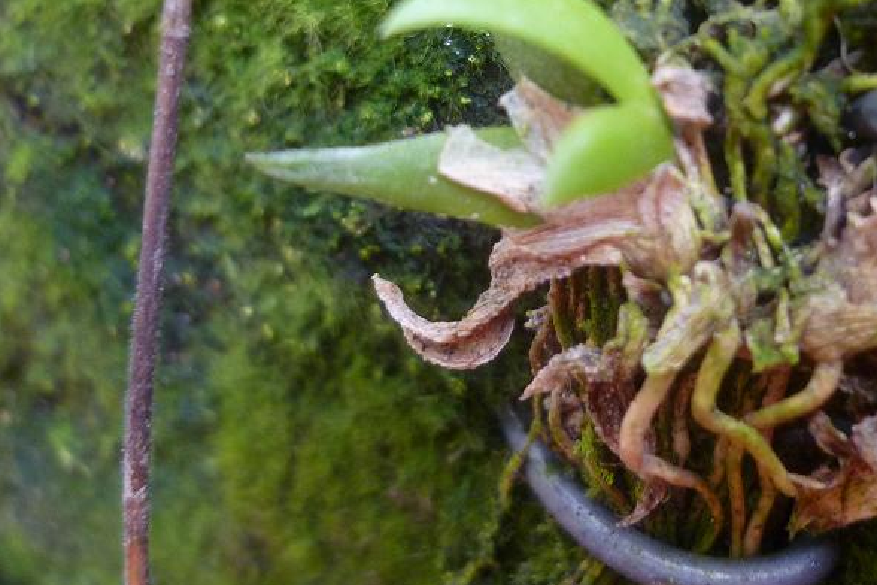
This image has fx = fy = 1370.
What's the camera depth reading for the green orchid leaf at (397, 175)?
8.7 cm
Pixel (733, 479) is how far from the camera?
9.1 cm
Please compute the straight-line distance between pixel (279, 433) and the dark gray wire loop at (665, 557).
3.9 cm
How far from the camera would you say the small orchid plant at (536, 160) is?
8.7 cm
